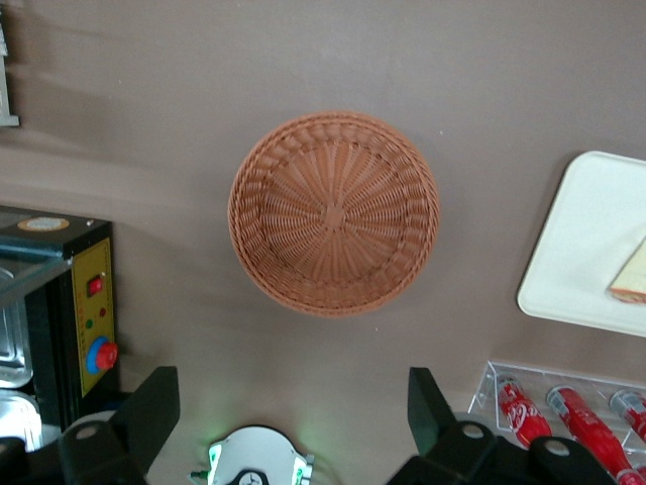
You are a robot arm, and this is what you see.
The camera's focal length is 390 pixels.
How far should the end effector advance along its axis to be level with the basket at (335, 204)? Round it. approximately 44 cm
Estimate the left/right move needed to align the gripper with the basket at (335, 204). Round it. right by 3 cm
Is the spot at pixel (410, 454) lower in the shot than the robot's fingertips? yes
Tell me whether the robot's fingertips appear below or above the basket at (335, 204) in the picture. below
